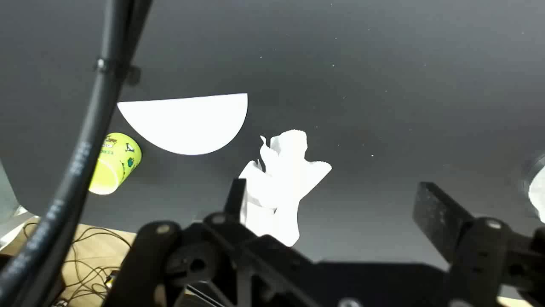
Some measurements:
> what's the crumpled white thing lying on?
a dark tabletop
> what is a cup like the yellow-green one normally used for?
it's normally used for holding drinks.
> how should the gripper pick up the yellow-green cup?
grip it gently around its sides so it doesn't get squashed or roll away.
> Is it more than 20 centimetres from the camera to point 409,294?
nope
